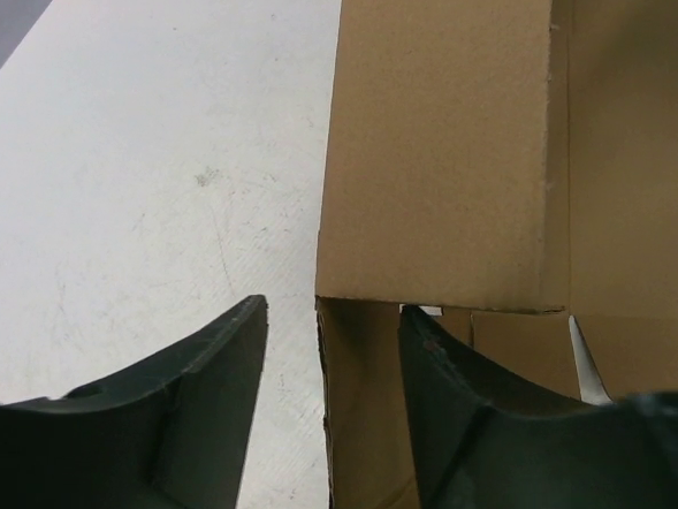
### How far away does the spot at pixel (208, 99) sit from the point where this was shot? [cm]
The camera is 36.1 cm from the spot at pixel (208, 99).

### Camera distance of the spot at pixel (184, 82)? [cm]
It's 37.0 cm away.

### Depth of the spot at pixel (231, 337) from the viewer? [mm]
That's 107 mm.

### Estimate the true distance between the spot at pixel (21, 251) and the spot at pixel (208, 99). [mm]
About 205 mm, straight-line.

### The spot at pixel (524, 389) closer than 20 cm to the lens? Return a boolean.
True

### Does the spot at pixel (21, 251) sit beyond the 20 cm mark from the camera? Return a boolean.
True

